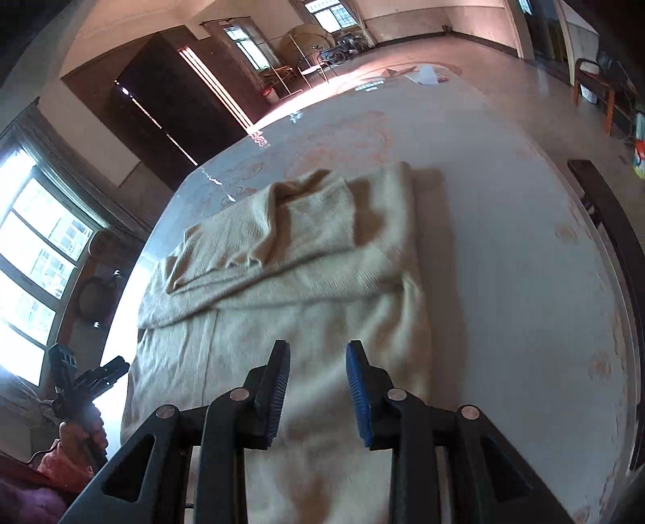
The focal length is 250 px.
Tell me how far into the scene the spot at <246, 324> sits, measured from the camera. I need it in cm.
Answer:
About 22.5 cm.
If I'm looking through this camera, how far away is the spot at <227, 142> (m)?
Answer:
About 2.759 m.
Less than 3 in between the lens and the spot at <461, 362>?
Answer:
No.
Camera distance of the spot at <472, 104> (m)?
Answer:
About 0.220 m.
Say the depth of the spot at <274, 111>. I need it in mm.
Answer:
About 3816 mm.
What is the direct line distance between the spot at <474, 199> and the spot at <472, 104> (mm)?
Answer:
About 204 mm.
